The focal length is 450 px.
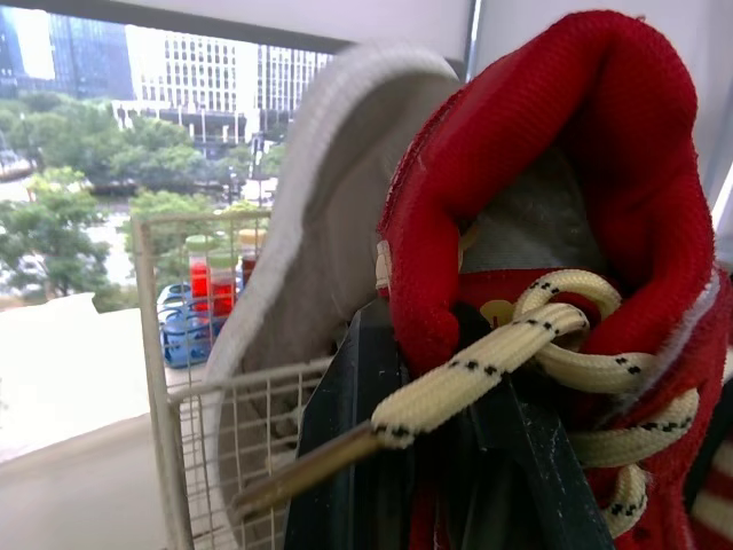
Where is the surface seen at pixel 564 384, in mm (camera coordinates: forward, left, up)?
(65, -28, -16)

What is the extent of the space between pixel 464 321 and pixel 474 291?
0.062 feet

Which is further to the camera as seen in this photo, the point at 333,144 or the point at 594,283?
the point at 333,144

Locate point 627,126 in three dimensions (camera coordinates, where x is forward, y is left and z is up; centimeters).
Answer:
(6.6, -3.8, 2.2)

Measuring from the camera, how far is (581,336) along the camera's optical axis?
70 millimetres

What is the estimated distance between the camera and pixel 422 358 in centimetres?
6.5

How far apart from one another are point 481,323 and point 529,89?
1.37 inches

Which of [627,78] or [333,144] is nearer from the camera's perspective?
[627,78]

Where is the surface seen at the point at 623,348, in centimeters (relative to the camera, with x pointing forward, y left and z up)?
(6.4, -3.7, -1.1)

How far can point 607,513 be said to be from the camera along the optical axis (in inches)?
2.77

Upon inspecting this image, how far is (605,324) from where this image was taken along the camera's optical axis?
66 mm

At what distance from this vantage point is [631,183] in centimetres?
7.2

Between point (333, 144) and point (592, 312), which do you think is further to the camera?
point (333, 144)

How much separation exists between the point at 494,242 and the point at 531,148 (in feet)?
0.098

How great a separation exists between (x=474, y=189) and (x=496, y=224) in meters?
0.027

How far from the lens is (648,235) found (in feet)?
0.235

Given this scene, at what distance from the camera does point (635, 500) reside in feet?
0.230

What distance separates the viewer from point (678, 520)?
84mm

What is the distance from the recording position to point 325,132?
0.753ft

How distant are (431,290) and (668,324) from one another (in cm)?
3.4
